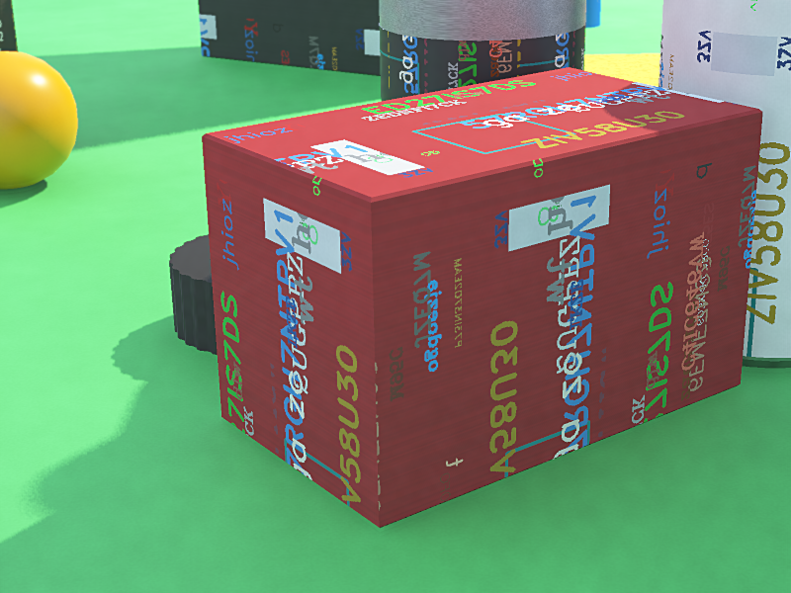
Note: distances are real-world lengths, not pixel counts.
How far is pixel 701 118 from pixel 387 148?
0.273 feet

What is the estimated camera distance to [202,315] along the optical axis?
40.1cm

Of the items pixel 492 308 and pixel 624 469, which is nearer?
pixel 492 308

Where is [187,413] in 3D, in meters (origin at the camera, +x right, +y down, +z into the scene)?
(-0.057, 0.032, 0.365)

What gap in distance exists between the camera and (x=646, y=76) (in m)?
0.631

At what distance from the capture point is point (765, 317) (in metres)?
0.377

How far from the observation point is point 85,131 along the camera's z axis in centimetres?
66.6

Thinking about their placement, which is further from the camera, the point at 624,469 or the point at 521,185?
the point at 624,469

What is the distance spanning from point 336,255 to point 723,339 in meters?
0.126

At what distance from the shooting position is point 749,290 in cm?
37.5

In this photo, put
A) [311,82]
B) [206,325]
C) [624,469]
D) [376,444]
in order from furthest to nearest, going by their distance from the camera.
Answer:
1. [311,82]
2. [206,325]
3. [624,469]
4. [376,444]

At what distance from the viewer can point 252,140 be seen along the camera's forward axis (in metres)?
0.325

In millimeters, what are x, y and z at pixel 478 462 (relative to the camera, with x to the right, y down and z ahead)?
(20, 40, 320)

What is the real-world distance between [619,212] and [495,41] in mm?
95

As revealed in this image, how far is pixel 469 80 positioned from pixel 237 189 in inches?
4.21

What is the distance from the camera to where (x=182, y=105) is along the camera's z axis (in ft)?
2.353

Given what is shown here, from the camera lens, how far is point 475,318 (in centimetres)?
30.6

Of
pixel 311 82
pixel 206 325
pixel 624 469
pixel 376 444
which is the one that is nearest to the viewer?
pixel 376 444

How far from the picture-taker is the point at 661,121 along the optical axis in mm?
336

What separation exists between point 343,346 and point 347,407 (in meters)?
0.015

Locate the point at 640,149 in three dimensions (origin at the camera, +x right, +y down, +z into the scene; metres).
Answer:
(0.059, -0.036, 0.323)

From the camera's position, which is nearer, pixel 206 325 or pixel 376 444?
pixel 376 444
